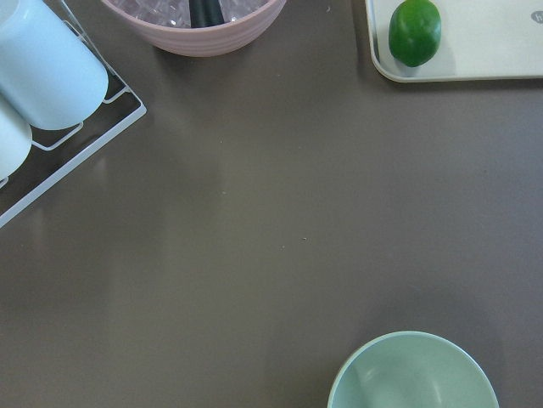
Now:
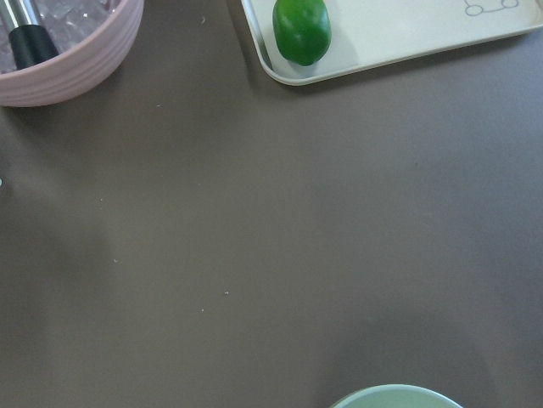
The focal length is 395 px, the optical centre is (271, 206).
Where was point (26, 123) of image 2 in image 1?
[172, 68]
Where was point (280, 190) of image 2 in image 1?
[364, 167]
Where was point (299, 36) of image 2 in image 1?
[411, 41]
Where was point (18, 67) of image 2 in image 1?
[192, 25]
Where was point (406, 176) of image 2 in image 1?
[473, 179]
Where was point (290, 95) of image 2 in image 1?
[389, 89]
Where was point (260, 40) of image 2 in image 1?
[374, 36]
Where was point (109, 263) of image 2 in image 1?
[217, 193]
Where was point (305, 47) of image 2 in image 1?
[415, 51]
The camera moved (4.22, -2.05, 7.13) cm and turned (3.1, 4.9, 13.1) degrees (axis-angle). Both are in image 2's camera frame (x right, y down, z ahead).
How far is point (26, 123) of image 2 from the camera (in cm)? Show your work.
In image 1: (172, 68)
Lens distortion: small
Without the rotation = (172, 68) rotated by (-3.1, -4.9, -13.1) degrees = (110, 118)
Parallax in x = 110 - 26 = 84 px
Pixels from centre = 110 - 271 = -161 px
Depth = (focal length × move right - pixels from centre × move ahead) / parallax = (395 × 4.22 - (-161) × 7.13) / 84 = (1666.9 - (-1147.93)) / 84 = 2814.83 / 84 = 33.5 cm
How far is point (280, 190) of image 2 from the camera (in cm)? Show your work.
In image 1: (364, 167)
Lens distortion: small
Without the rotation = (364, 167) rotated by (-3.1, -4.9, -13.1) degrees = (320, 173)
Parallax in x = 320 - 280 = 40 px
Pixels from centre = 320 - 271 = 49 px
Depth = (focal length × move right - pixels from centre × move ahead) / parallax = (395 × 4.22 - 49 × 7.13) / 40 = (1666.9 - 349.37) / 40 = 1317.53 / 40 = 32.9 cm
